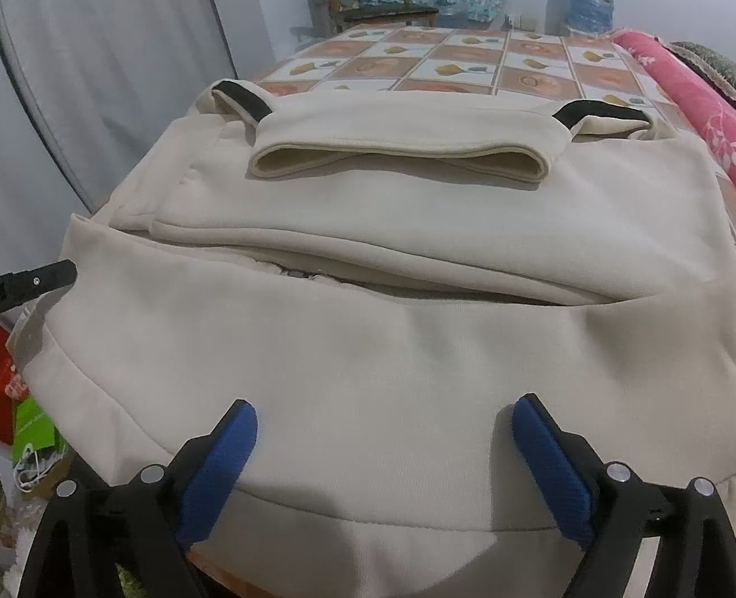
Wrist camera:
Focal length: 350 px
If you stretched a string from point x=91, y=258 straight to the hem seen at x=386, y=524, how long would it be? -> 251 millimeters.
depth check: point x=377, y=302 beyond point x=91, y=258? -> No.
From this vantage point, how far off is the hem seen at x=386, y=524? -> 92 millimeters.
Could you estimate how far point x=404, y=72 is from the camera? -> 344 millimeters.
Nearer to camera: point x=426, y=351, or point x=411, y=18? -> Point x=426, y=351.
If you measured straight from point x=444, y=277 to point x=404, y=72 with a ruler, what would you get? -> 331 millimeters.
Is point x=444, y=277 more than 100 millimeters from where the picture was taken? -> Yes.
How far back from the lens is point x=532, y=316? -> 124 millimeters.
